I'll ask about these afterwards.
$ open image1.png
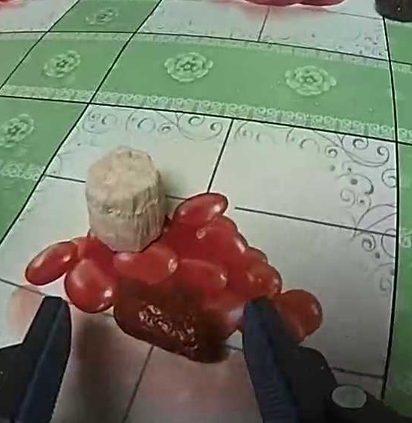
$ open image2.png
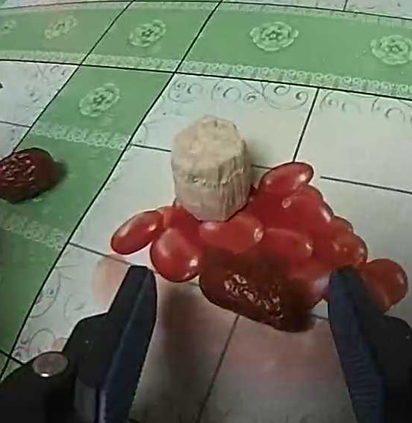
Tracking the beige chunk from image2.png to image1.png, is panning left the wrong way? No.
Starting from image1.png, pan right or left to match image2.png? Left.
